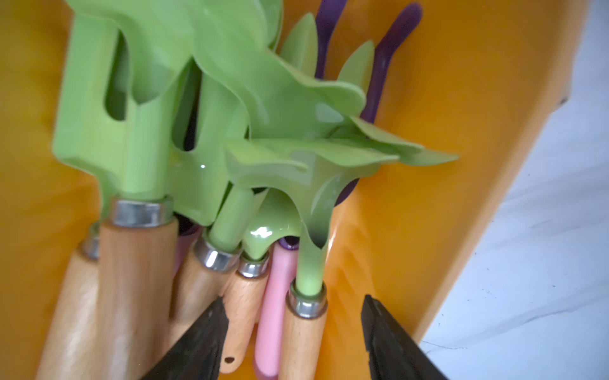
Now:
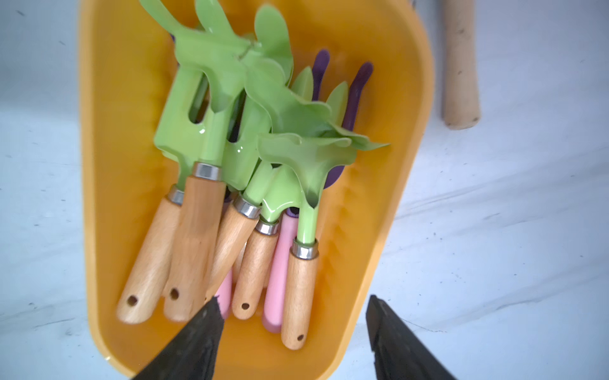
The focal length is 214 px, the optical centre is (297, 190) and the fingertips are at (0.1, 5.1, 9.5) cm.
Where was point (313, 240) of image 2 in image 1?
[319, 288]
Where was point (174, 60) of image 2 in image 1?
[64, 4]
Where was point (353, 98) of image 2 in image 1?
[379, 68]
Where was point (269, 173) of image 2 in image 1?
[248, 201]
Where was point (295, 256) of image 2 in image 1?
[294, 312]
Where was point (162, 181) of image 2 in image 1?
[85, 207]
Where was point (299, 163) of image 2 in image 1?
[296, 183]
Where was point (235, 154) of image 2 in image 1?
[195, 169]
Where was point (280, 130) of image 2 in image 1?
[263, 129]
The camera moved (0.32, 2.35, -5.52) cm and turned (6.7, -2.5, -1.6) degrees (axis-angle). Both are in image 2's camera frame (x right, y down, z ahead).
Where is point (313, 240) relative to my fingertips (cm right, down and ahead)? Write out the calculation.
Match in image 1: (319, 288)
Lens distortion: small
Corrected for the turn = (319, 288) rotated by (-6.7, 2.5, 1.6) degrees = (327, 322)
Parallax in y = 322 - 240 = 82 px
Pixels from centre = 322 - 190 = 132 px
Depth = (focal length * move down - pixels from centre * move ahead) / parallax = (214 * 2.35 - 132 * (-5.52)) / 82 = (502.9 - (-728.64)) / 82 = 1231.54 / 82 = 15.0 cm
Right of the camera ~ 1.1 cm
Down from the camera ~ 3.3 cm
Offset = (right, down, depth) - fingertips = (1.1, 3.3, 15.0) - (0.1, 5.1, 9.5) = (1.0, -1.8, 5.5) cm
Would the fingertips close on that exact spot? no
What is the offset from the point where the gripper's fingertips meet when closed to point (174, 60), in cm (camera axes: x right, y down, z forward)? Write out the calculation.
Match in image 1: (64, 4)
Lens distortion: small
Corrected for the turn = (64, 4) rotated by (-6.7, 2.5, 1.6) degrees = (106, 45)
Parallax in x = 106 - 174 = -68 px
Pixels from centre = 106 - 297 = -191 px
Depth = (focal length * move right - pixels from centre * move ahead) / parallax = (214 * 0.32 - (-191) * (-5.52)) / (-68) = (68.48 - 1054.32) / (-68) = -985.84 / (-68) = 14.5 cm
Right of the camera ~ -8.4 cm
Down from the camera ~ -8.3 cm
Offset = (right, down, depth) - fingertips = (-8.4, -8.3, 14.5) - (0.1, 5.1, 9.5) = (-8.5, -13.4, 5.0) cm
Would the fingertips close on that exact spot? no
